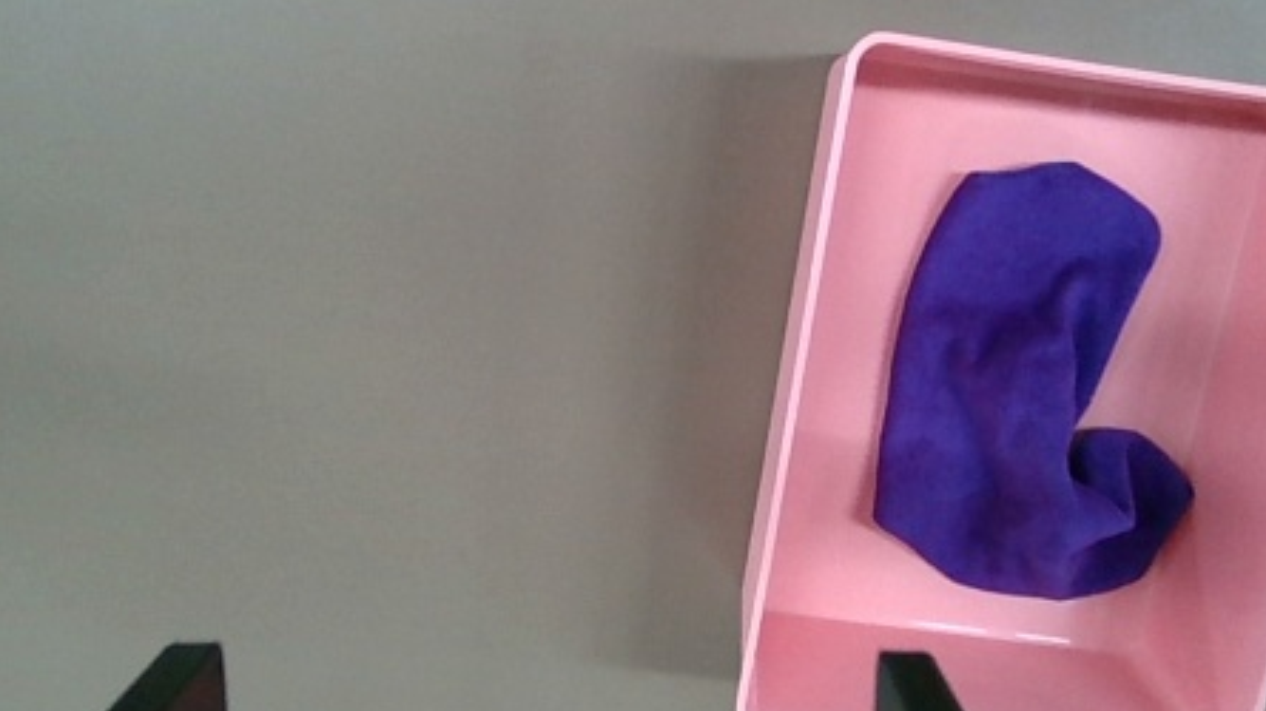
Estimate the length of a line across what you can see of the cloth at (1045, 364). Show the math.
Actual size ≈ 22.5 cm
Edge pixels: (1023, 593), (1066, 162)
Apparent size = √((1066 - 1023)² + (593 - 162)²) = 433 px
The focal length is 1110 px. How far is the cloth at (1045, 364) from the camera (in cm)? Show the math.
Depth = focal length × actual size / apparent size = 1110 × 22.5 / 433 = 57.7 cm
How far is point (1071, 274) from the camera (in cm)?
55.0
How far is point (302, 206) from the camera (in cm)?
55.8
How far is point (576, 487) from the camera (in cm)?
58.9
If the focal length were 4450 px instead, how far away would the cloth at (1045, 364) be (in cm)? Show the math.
Depth = focal length × actual size / apparent size = 4450 × 22.5 / 433 = 231.2 cm
